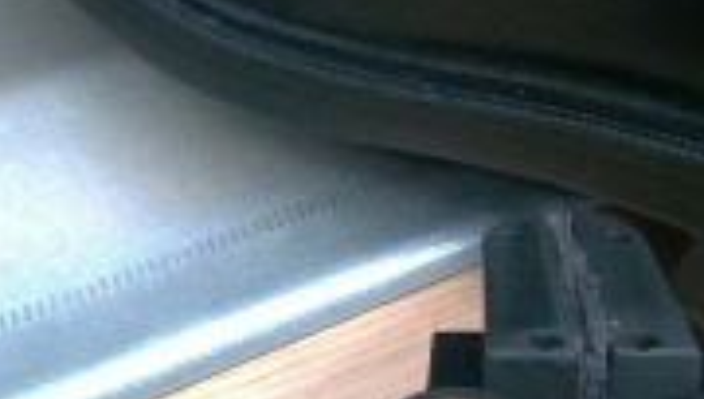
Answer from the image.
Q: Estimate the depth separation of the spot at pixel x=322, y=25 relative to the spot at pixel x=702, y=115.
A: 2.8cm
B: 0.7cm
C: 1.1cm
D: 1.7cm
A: A
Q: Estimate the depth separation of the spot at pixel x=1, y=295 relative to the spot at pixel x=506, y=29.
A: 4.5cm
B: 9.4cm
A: A
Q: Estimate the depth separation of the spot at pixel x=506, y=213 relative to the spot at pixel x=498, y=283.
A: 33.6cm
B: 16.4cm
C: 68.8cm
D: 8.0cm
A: D
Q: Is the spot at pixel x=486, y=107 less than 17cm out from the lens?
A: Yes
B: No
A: A
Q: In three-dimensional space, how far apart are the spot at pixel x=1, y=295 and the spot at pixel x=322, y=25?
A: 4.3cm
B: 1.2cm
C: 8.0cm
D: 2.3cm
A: C
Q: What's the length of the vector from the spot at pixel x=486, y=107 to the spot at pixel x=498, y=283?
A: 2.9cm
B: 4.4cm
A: B
